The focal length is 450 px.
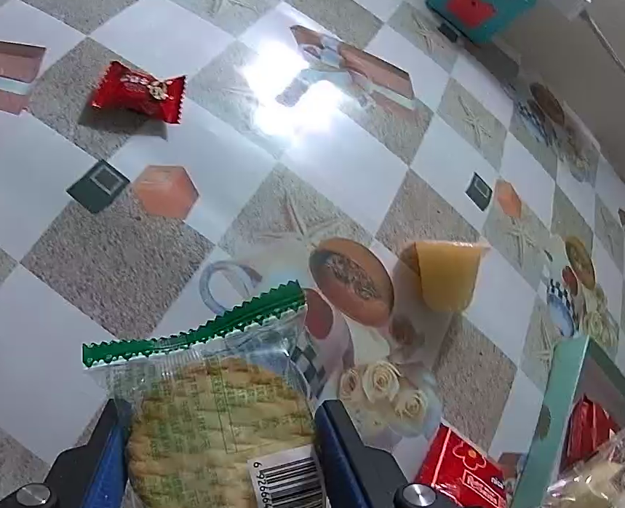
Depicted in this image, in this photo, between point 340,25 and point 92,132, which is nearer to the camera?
point 92,132

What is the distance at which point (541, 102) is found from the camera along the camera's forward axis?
406 millimetres

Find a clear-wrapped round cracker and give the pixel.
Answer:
[218, 454]

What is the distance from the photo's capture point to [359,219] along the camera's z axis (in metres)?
0.247

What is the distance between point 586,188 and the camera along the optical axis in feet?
1.288

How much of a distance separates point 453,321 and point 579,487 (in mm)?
145

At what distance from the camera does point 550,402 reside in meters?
0.264

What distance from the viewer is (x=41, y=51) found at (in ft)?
0.647

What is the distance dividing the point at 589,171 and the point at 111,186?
1.489ft

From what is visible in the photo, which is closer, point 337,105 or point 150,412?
point 150,412

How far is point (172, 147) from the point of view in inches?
8.34

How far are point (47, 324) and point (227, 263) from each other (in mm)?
86

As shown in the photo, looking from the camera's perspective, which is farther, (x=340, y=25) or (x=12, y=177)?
(x=340, y=25)

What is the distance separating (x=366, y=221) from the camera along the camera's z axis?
248 mm

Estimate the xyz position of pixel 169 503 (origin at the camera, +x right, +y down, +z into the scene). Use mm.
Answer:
(-32, 59, 89)

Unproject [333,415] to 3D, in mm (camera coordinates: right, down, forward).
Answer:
(6, 39, 103)

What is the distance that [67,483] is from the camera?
6.7 centimetres

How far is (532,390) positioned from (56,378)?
28.5 cm
